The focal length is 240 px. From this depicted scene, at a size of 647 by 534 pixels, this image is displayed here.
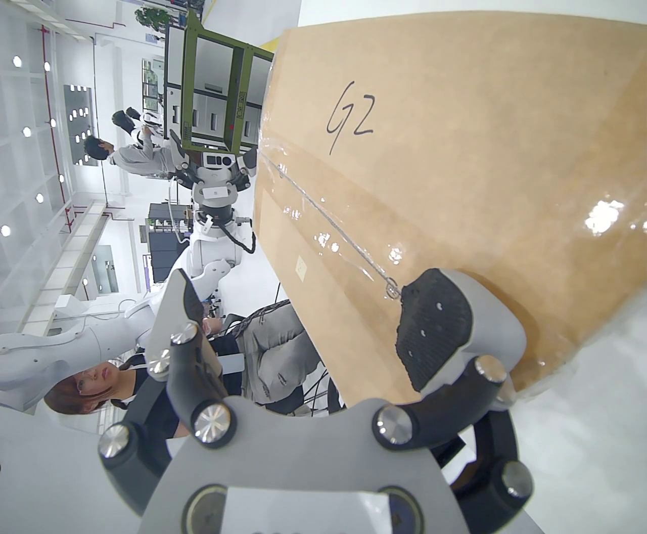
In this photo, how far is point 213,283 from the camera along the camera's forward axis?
0.489m

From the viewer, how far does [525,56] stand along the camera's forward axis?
0.222 feet

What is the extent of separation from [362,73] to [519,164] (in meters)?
0.104

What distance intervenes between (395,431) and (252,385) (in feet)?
3.377

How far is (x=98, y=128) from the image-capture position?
471.1 cm

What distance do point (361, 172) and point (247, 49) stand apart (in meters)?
1.646

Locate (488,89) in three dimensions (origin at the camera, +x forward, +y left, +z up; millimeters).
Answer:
(79, -61, 60)

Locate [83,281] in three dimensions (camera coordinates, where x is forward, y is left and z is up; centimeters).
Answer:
(492.0, 499.3, -49.6)

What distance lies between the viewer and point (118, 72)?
436.8cm

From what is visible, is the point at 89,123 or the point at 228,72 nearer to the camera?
the point at 228,72

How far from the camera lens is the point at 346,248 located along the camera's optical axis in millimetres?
158

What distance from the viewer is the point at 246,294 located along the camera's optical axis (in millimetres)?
2858

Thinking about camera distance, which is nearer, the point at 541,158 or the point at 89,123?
the point at 541,158

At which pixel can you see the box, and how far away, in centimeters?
(454,151), 9.1 centimeters

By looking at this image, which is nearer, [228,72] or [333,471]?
[333,471]

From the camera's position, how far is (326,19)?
0.416 metres

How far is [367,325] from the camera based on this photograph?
149mm

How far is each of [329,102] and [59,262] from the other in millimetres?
7064
